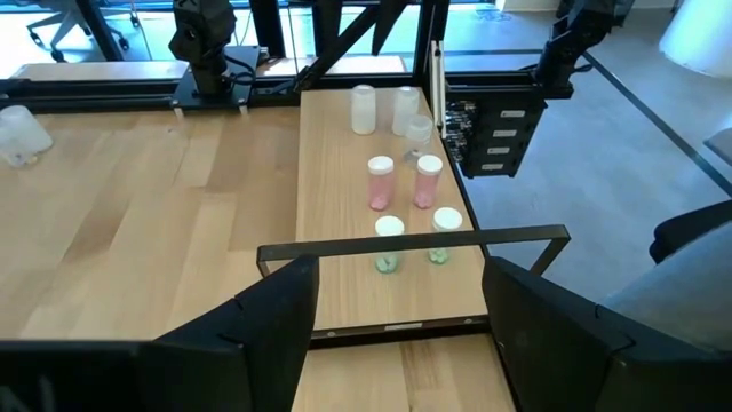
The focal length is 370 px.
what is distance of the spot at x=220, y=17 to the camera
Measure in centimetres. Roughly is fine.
around 55 centimetres

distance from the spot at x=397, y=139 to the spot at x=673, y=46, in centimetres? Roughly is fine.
around 344 centimetres

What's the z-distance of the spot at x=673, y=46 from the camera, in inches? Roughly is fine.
around 111 inches

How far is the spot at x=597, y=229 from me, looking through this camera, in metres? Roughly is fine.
around 1.58 metres

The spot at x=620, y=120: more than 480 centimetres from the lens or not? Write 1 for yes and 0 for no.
0

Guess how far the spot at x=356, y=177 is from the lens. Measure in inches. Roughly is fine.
around 19 inches

